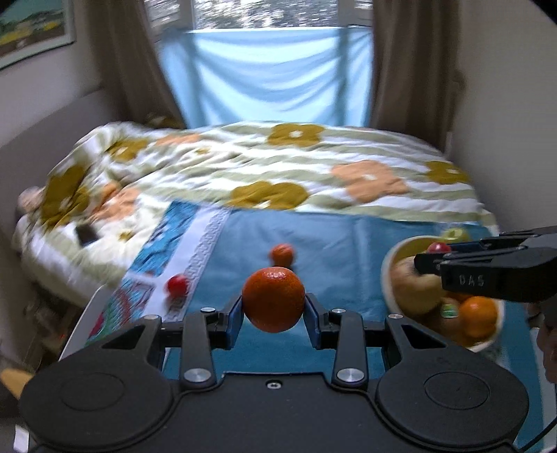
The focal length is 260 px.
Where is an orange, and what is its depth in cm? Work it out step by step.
Position in the image: (273, 294)
Endpoints: (242, 300), (304, 300)
Apparent size = 304 − 242 = 62 px
Actual size ≈ 3.3 cm
Depth = focal length × actual size ÷ apparent size = 260 × 3.3 ÷ 62 = 13.8 cm
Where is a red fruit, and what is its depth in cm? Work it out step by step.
Position in the image: (177, 285)
Endpoints: (177, 274), (177, 297)
Apparent size = 297 − 274 = 23 px
Actual size ≈ 3.1 cm
Depth = focal length × actual size ÷ apparent size = 260 × 3.1 ÷ 23 = 35.0 cm
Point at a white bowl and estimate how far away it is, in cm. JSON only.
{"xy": [413, 246], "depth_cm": 35.3}
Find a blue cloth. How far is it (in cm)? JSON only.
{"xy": [312, 74], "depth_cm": 130.9}
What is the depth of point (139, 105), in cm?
142.4
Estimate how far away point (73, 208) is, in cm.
78.3
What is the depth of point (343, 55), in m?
1.201
